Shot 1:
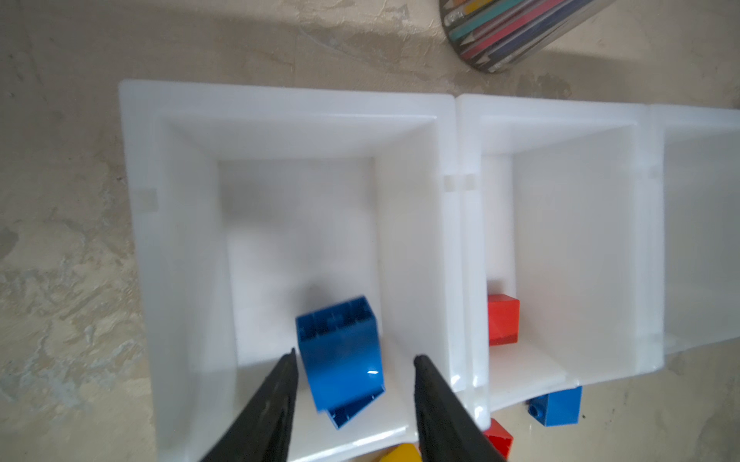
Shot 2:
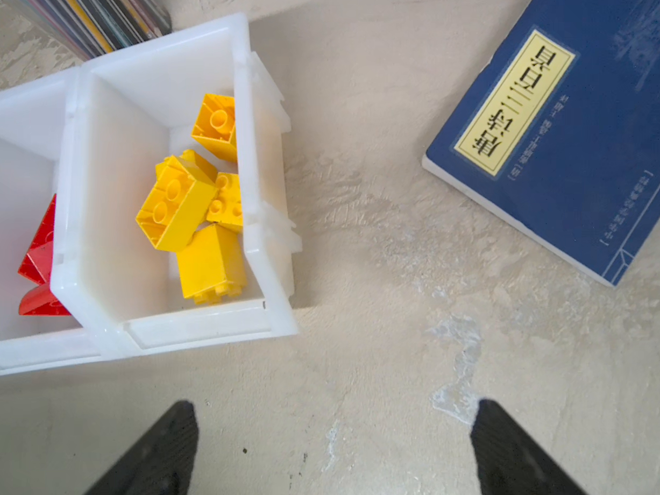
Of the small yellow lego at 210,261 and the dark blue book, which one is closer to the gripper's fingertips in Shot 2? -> The small yellow lego.
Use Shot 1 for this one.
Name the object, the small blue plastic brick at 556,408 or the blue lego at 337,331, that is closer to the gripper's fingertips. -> The blue lego.
